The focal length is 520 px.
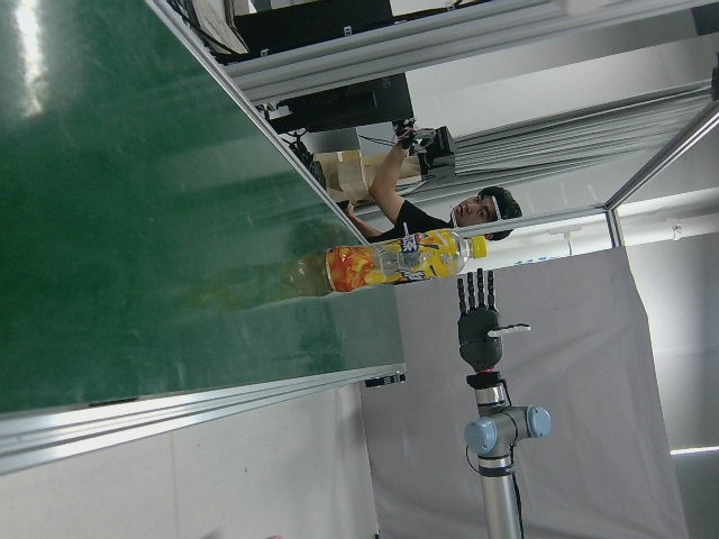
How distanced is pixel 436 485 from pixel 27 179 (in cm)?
165.1

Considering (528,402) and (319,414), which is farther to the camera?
(528,402)

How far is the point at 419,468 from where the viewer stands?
1658mm

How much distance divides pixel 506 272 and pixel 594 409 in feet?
1.635

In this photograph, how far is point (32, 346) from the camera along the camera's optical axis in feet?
0.627

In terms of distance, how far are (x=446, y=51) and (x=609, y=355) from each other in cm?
131.0

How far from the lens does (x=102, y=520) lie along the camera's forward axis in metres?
0.498

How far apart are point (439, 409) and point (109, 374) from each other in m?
1.543

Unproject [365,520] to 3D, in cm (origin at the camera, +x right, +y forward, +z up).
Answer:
(1.3, 151.8, -73.7)

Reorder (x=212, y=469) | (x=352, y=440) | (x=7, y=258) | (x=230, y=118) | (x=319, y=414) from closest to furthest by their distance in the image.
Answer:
(x=7, y=258), (x=230, y=118), (x=212, y=469), (x=319, y=414), (x=352, y=440)

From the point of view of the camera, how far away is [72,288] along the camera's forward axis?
0.215 metres

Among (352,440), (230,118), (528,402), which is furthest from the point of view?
(528,402)

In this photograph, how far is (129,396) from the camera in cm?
24.2

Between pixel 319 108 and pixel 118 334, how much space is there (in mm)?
1097

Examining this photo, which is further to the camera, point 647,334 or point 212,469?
point 647,334

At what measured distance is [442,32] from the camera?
59.2 centimetres

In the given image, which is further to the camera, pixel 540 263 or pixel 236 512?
pixel 540 263

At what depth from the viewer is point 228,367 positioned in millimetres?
352

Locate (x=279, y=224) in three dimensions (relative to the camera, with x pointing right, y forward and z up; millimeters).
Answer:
(-82, 516, 45)

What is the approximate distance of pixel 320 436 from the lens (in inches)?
48.20

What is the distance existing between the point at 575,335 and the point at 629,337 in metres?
0.157

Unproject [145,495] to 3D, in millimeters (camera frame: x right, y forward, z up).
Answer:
(-236, 567, -249)

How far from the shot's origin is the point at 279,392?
445 millimetres
